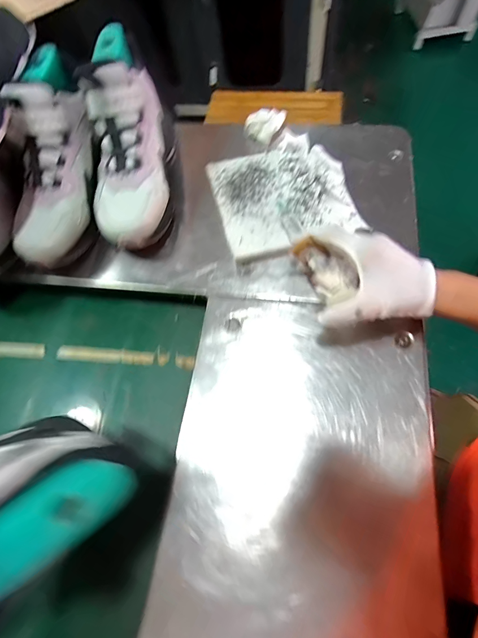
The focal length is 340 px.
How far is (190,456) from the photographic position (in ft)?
1.09

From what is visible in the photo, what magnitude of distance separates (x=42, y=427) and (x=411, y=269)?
355 millimetres

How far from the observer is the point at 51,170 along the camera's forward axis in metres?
0.40

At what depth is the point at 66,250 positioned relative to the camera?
0.42 meters

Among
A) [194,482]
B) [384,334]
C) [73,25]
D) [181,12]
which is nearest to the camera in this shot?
[194,482]

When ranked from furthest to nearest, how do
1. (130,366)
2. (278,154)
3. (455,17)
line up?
(455,17) → (278,154) → (130,366)

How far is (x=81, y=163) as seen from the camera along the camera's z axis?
415 millimetres

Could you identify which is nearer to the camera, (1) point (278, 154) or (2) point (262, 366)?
(2) point (262, 366)

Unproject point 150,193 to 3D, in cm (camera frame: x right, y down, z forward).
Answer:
(-10.5, -14.7, 40.2)

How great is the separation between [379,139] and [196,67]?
1.20m

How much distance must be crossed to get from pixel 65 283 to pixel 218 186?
0.23m

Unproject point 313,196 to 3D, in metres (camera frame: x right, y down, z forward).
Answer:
(0.092, -0.152, 0.424)

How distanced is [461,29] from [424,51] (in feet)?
0.59

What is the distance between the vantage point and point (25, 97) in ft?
1.17

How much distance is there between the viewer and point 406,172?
1.478 feet

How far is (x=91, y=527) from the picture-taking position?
0.19 metres

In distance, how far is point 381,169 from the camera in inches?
17.86

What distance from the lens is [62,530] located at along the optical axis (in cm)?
18.5

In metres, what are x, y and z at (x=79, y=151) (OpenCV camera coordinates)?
(-0.192, -0.201, 0.411)

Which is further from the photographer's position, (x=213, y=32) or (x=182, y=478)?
(x=213, y=32)

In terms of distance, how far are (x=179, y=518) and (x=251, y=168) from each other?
41.0 cm

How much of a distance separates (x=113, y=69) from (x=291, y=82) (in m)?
1.31

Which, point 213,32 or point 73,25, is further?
point 213,32
